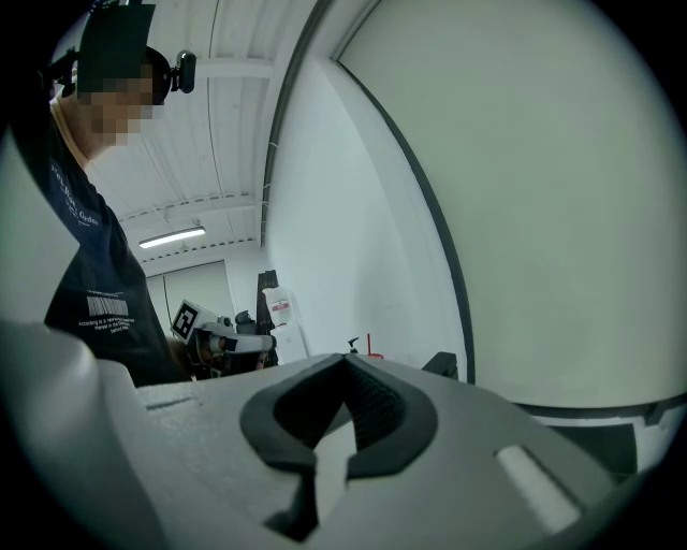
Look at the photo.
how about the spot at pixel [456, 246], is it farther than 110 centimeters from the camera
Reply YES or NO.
NO

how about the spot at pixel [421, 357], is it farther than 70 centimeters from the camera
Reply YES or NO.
NO

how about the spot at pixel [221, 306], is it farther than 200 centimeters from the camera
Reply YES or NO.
YES

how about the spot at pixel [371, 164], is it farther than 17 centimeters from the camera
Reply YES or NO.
YES

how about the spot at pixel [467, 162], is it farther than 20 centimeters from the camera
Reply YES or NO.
YES

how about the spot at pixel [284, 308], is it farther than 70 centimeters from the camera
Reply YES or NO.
YES

